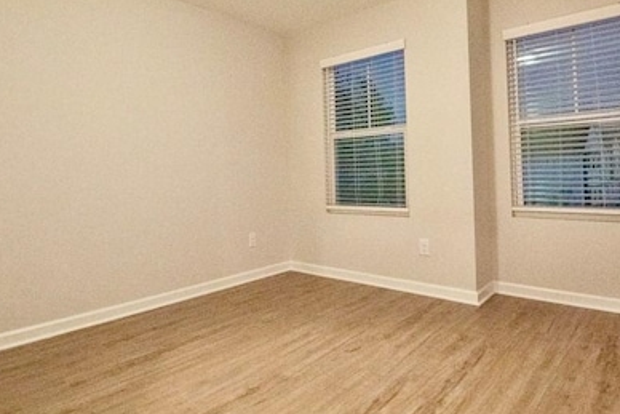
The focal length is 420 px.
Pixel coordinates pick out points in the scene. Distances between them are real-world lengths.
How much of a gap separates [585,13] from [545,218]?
1.47 m

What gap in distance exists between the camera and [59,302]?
8.96ft

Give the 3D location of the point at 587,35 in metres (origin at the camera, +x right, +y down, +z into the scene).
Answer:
(1.95, -1.21, 2.90)

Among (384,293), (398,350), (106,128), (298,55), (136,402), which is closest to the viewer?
(136,402)

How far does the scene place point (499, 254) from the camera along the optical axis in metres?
3.45

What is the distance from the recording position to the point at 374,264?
12.5ft

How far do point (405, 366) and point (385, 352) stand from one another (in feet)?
0.62

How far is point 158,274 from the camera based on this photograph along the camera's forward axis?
325 centimetres

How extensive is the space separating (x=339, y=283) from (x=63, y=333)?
2.13 metres

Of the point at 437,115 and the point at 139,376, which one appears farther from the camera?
the point at 437,115

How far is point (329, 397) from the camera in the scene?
6.42ft

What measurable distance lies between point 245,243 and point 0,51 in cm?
233

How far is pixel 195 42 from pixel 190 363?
248 cm

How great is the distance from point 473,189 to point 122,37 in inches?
110

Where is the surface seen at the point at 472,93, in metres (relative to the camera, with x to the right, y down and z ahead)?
(1.21, -0.85, 3.09)

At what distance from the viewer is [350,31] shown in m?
3.75

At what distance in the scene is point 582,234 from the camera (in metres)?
3.05

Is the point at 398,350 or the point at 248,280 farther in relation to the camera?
the point at 248,280

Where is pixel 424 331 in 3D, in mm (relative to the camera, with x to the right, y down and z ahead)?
(693, 740, 2701)

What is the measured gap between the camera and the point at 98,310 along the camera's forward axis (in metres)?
2.91

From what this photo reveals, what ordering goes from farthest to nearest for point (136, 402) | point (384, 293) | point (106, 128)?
point (384, 293)
point (106, 128)
point (136, 402)

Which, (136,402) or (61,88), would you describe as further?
(61,88)

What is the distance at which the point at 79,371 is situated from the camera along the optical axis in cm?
222
